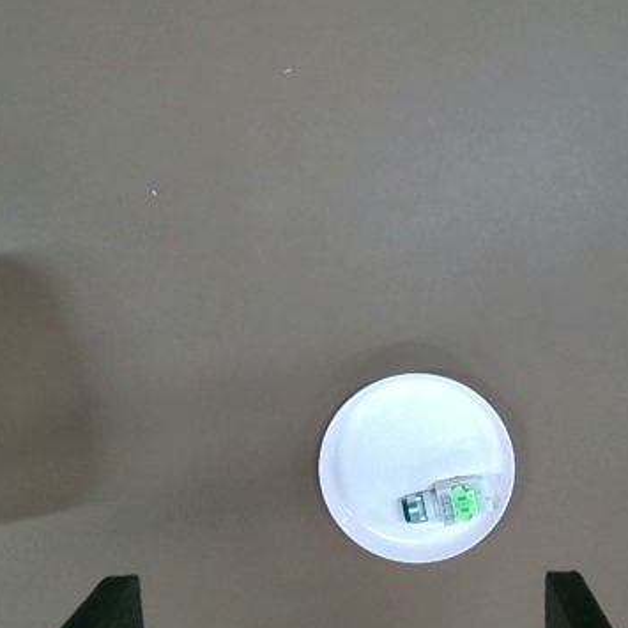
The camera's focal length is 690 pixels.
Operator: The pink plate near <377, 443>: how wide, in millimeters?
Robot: It measures about 186 mm.
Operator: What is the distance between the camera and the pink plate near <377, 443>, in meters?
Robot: Looks like 0.654 m.
